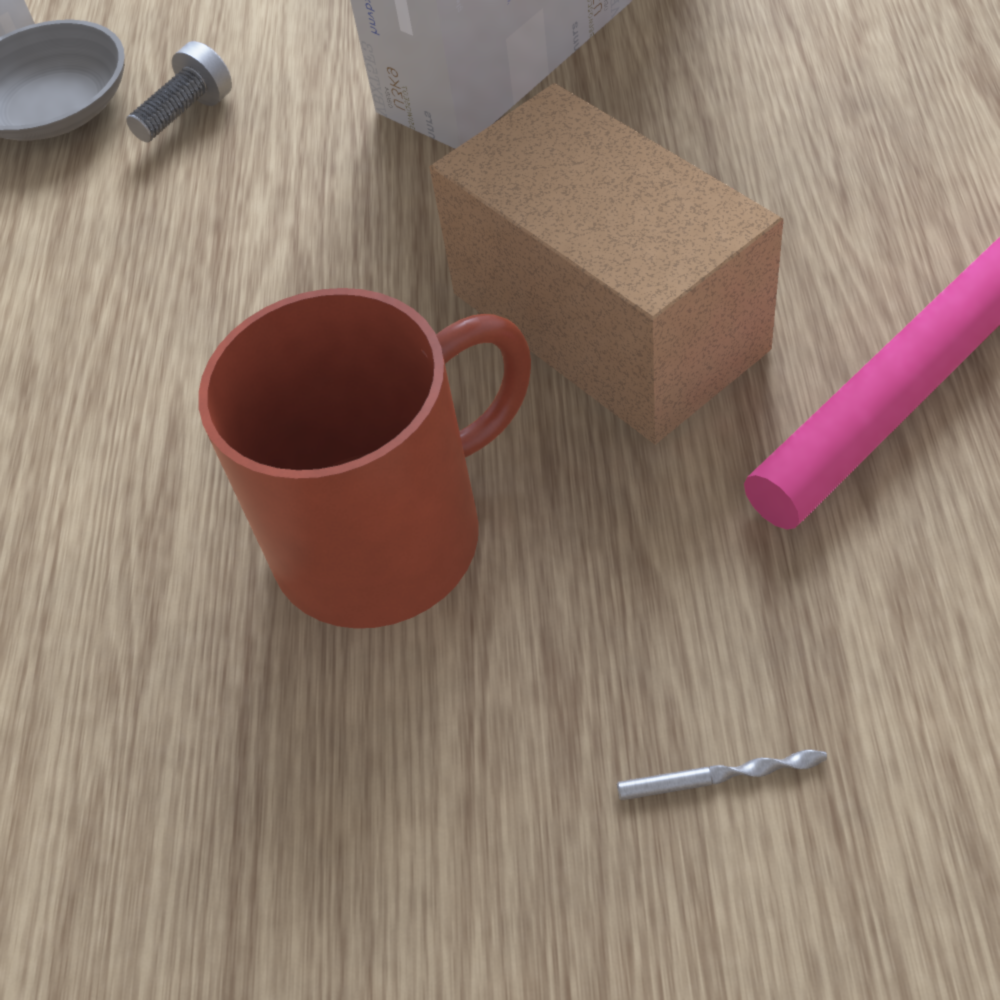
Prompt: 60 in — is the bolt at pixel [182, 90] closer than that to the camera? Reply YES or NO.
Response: YES

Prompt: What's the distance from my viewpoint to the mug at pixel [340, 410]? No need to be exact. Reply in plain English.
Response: The camera is separated from the mug at pixel [340, 410] by 19 in.

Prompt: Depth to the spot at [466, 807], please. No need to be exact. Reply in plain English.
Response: The z-distance from the camera to the spot at [466, 807] is 17 in.

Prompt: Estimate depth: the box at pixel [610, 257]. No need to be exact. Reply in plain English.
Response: Along the camera's viewing axis, the box at pixel [610, 257] is 18 in out.

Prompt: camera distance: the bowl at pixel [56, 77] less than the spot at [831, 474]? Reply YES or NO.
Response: NO

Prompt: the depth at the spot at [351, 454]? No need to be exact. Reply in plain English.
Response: The spot at [351, 454] sits 20 in from the camera.

